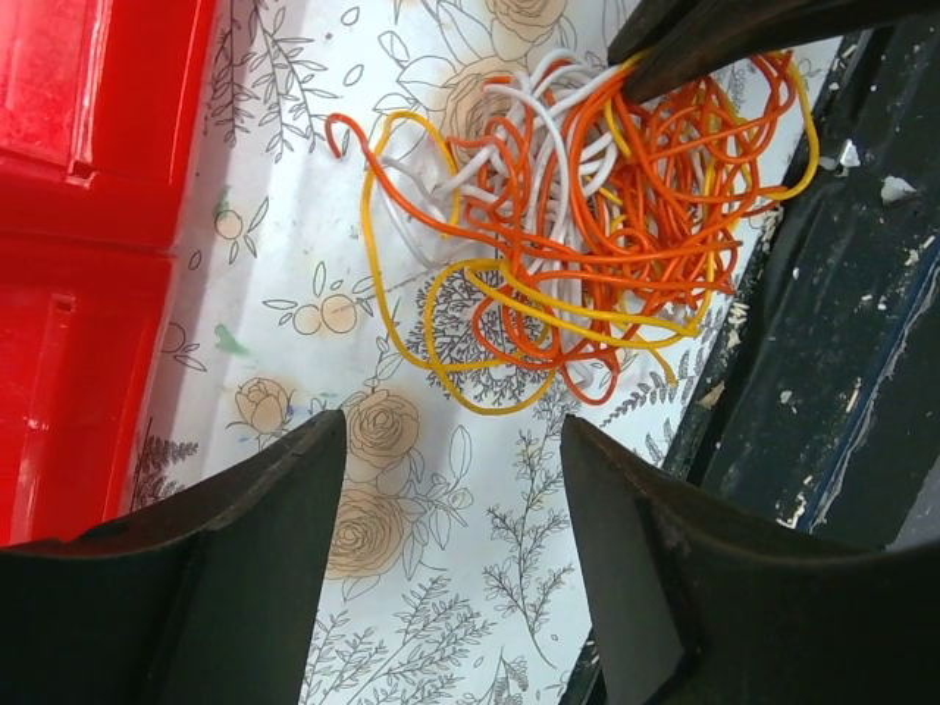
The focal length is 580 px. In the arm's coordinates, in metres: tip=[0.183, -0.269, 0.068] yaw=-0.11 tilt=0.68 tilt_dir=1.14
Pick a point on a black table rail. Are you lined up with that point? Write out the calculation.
Black table rail: pixel (837, 323)
Where the gripper would land, going straight down: (418, 376)
Offset right in the picture ~ 0.178 m
Offset up in the picture ~ 0.012 m
Picture right, in the arm's axes = (cos(yaw), sin(yaw)) = (cos(-0.11), sin(-0.11)) = (0.994, -0.110)
Picture up, in the arm's axes = (-sin(yaw), cos(yaw)) = (0.110, 0.994)
Move = offset right * picture right + offset up * picture up = 0.178 * (0.994, -0.110) + 0.012 * (0.110, 0.994) = (0.178, -0.008) m
New position = tip + move = (0.183, -0.269) + (0.178, -0.008) = (0.361, -0.277) m
Distance to move = sqrt(0.178**2 + (-0.008)**2) = 0.178 m
Lined up (within 0.02 m)? 0.178 >= 0.02, so no
